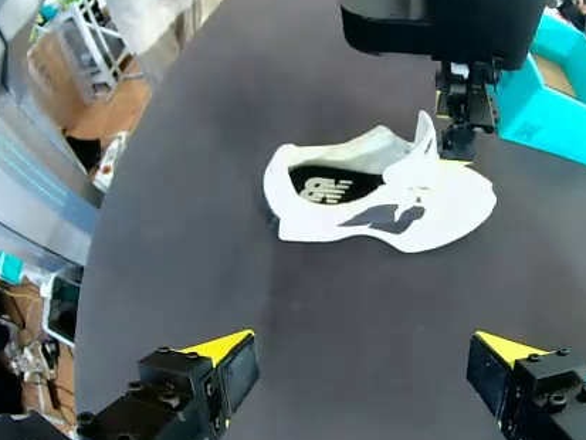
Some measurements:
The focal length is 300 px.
Depth-wise, which is further back, the spot at (x=467, y=415) or the spot at (x=241, y=185)? The spot at (x=241, y=185)
Please report the distance between the lens and the spot at (x=413, y=88). (in metres) About 0.459 m
How far does the spot at (x=558, y=307) sit from the spot at (x=241, y=185) (metres)? About 0.499 m
Which lies at the greater depth: the spot at (x=558, y=307) or the spot at (x=446, y=74)? The spot at (x=558, y=307)
Give the depth of the spot at (x=441, y=223) relative to the camera. (in metres) About 0.321 m
Along the viewing direction, how far away is the spot at (x=219, y=188) (metres)? About 0.413 m
